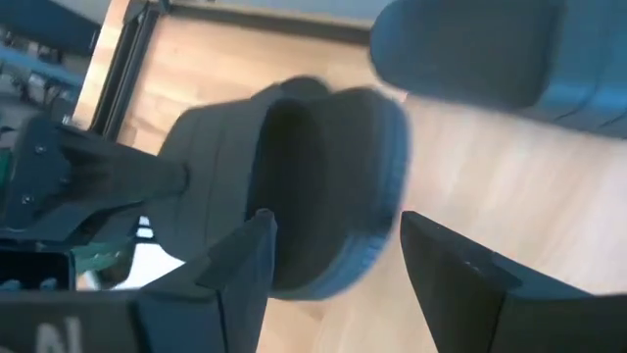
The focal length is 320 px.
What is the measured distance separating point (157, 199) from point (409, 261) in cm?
13.1

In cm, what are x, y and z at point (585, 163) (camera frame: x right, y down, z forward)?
(18.9, -0.9, 21.7)

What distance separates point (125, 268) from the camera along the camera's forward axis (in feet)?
1.41

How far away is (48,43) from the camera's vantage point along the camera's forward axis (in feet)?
7.23

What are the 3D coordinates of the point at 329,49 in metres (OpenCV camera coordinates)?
(0.028, -0.191, 0.480)

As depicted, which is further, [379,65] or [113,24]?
[113,24]

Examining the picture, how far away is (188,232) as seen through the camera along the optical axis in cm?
15.8

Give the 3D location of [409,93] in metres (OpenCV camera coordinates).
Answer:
(0.085, -0.072, 0.277)

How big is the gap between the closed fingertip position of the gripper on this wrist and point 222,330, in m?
0.06

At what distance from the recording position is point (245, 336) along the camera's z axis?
7.4cm

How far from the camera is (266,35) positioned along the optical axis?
0.54m

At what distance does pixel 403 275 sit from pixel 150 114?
0.60m

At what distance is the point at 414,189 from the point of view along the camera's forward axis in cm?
26.8

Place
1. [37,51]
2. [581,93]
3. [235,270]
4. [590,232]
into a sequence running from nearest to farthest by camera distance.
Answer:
1. [235,270]
2. [581,93]
3. [590,232]
4. [37,51]

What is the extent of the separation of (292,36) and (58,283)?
450mm

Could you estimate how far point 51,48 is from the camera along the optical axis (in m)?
2.27

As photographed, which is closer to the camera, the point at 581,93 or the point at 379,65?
the point at 581,93

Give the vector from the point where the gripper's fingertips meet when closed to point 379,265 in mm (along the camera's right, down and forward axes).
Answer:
(49, 59, 167)

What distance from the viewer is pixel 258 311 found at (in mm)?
84

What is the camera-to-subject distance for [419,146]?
27.0cm

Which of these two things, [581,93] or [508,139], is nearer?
[581,93]

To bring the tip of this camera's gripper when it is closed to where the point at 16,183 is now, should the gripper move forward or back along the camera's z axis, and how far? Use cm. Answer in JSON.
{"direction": "forward", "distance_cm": 3.8}

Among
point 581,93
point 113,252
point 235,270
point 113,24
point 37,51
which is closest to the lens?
point 235,270

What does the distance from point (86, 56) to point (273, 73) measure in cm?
256.2

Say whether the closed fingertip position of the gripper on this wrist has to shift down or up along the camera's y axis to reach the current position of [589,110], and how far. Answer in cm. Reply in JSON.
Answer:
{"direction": "up", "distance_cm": 5.6}

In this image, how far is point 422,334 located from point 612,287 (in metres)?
0.13
